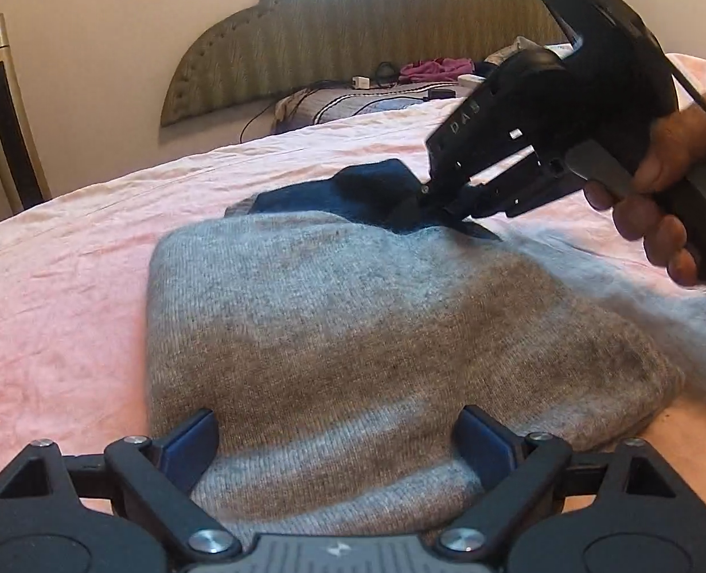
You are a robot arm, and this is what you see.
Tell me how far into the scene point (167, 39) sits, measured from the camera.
About 1.090 metres
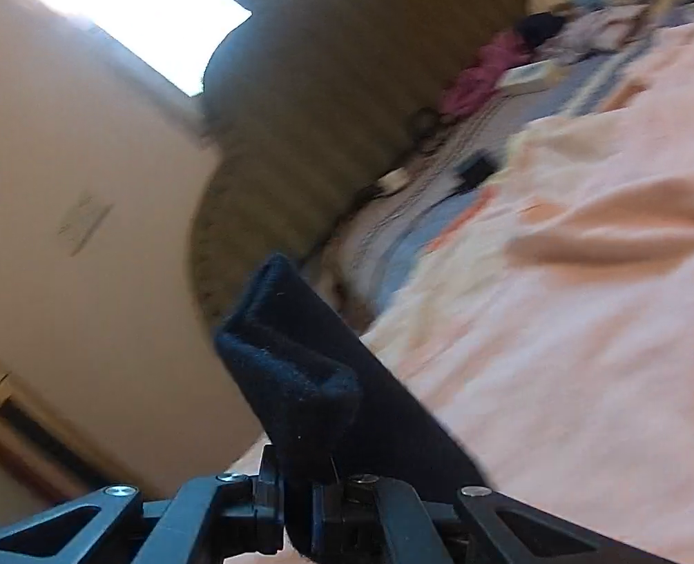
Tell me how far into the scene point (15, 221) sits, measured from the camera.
About 1.205 metres
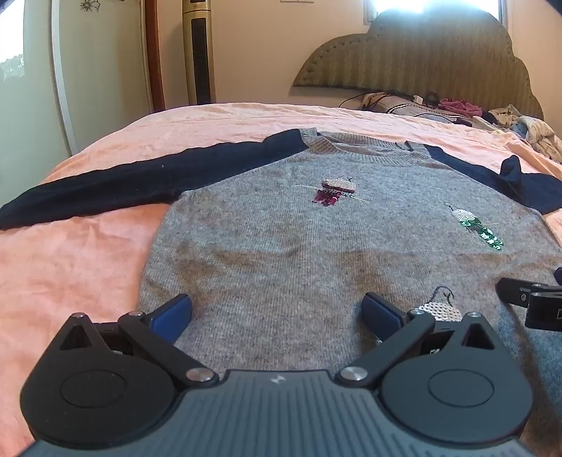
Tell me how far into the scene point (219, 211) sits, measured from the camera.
About 0.210 metres
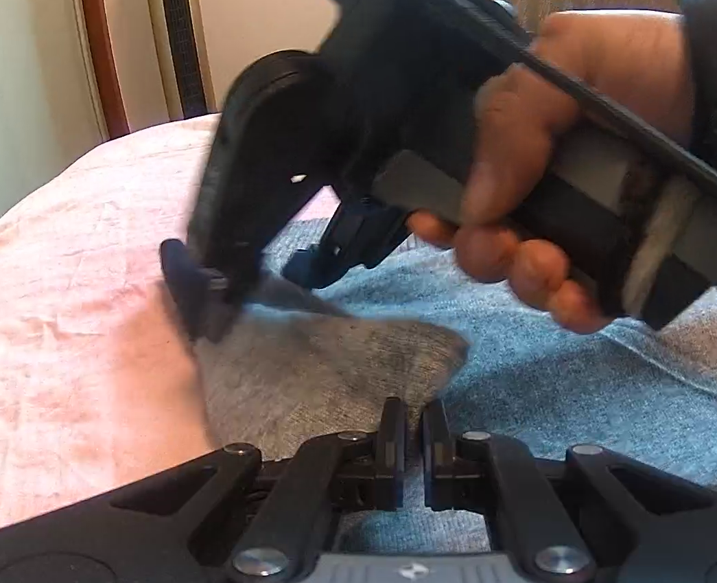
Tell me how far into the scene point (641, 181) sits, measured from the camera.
About 0.109 metres
